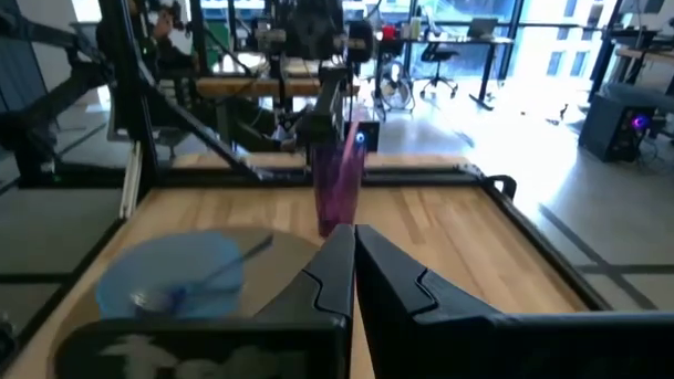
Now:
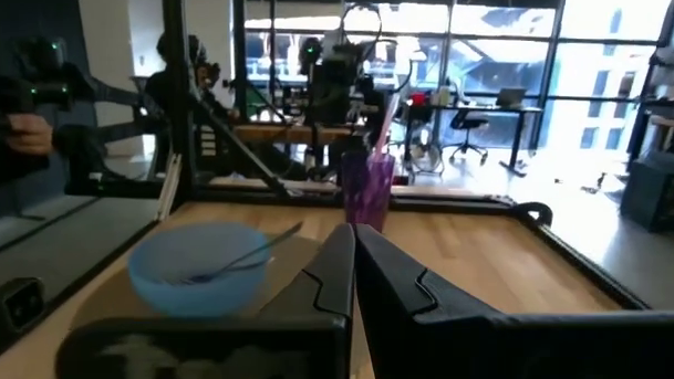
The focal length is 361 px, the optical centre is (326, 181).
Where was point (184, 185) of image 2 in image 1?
[147, 173]
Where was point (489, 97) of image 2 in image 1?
[461, 26]
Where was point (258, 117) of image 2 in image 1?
[220, 67]
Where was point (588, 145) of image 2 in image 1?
[554, 71]
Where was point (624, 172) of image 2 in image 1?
[586, 103]
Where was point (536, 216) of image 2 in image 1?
[501, 187]
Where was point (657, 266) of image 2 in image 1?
[606, 196]
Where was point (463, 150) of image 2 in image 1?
[433, 84]
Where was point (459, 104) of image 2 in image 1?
[430, 36]
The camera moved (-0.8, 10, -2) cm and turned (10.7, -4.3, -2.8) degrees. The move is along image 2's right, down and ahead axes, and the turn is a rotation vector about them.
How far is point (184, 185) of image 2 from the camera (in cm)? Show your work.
Same point in image 1: (147, 173)
Lens distortion: small
Without the rotation = (147, 173) rotated by (-10.7, 4.3, 2.8) degrees = (177, 232)
Disparity in y = 232 − 185 = 47 px
Pixels from centre = 232 − 181 = 51 px
Depth = (focal length × move down − pixels from centre × move ahead) ÷ disparity = (361 × 10 − 51 × (-2)) ÷ 47 = (3610 − (-102)) ÷ 47 = 3712 ÷ 47 = 79.0 cm
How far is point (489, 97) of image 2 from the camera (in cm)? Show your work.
Same point in image 1: (461, 26)
Lens distortion: small
Without the rotation = (461, 26) rotated by (-10.7, 4.3, 2.8) degrees = (490, 104)
Disparity in y = 104 − 97 = 7 px, too small to triangulate
Depth ≈ 462.1 cm
